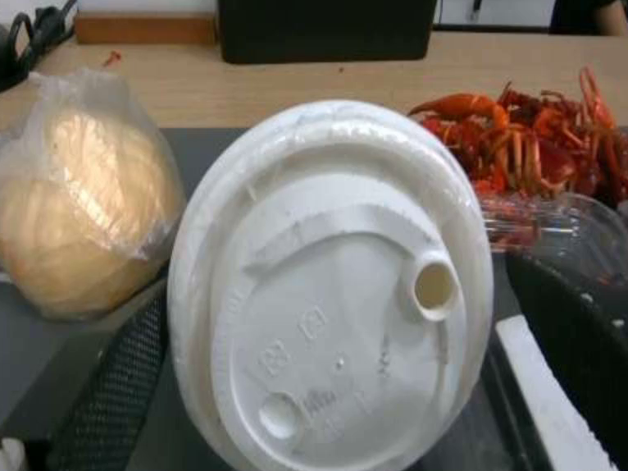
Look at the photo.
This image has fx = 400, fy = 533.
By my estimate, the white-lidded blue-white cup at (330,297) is 9.1 cm from the camera.
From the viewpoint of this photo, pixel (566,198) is 20.1 cm away.
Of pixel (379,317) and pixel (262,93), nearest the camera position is pixel (379,317).
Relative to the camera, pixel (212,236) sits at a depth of 9.5 cm.
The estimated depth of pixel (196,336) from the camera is 10.0 cm.
